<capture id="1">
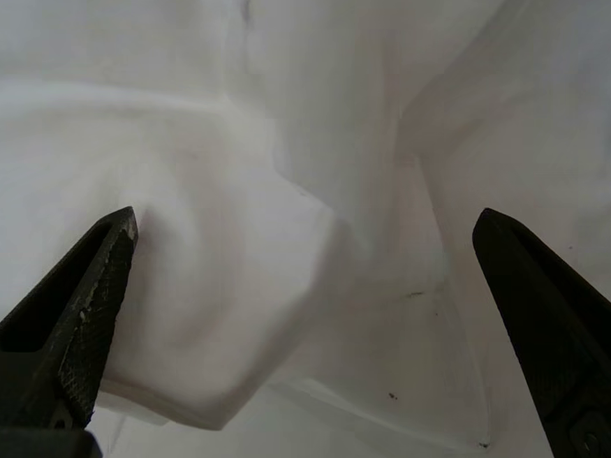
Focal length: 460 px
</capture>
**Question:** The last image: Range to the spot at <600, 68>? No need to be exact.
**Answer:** 170 mm, roughly.

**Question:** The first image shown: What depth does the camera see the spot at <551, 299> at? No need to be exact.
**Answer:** 93 mm or so.

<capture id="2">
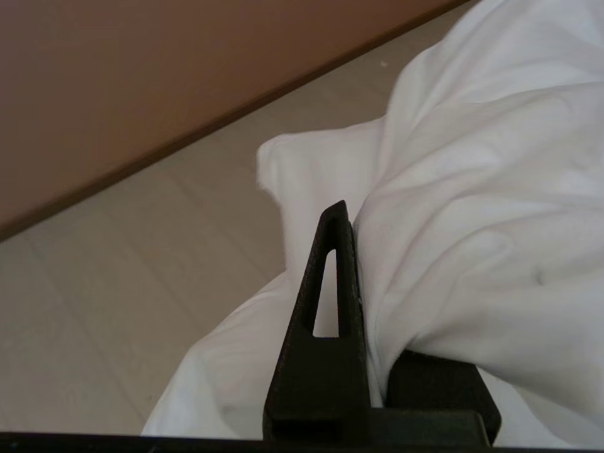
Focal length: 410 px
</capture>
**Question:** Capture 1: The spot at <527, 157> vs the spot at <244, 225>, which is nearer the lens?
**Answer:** That's the spot at <244, 225>.

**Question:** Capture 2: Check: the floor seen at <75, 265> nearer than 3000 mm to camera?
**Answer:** yes

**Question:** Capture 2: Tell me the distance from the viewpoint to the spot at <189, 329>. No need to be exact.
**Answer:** Roughly 960 mm.

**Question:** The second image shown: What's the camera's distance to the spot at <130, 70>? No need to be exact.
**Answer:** Approximately 1017 mm.

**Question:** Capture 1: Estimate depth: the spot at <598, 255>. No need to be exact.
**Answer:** Roughly 145 mm from the viewpoint.

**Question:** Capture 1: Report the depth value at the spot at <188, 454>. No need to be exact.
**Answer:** About 172 mm.

